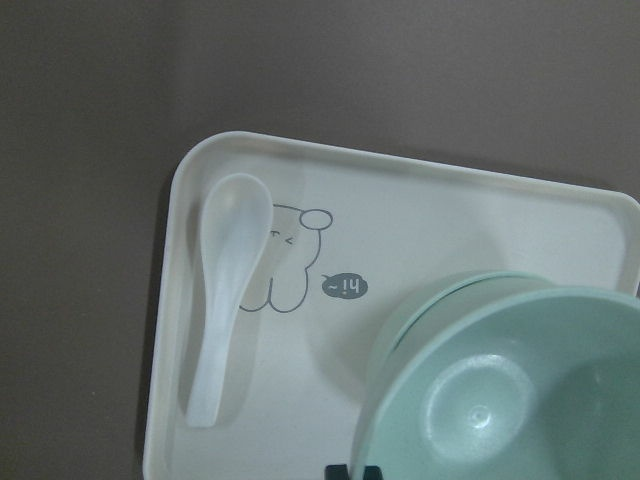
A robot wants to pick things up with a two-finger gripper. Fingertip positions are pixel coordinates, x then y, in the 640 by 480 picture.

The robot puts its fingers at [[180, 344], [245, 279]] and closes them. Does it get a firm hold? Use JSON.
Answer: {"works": false, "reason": "too_narrow"}

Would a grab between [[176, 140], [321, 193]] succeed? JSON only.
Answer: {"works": false, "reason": "slips"}

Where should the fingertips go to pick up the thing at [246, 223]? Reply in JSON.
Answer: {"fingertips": [[174, 293], [256, 309]]}

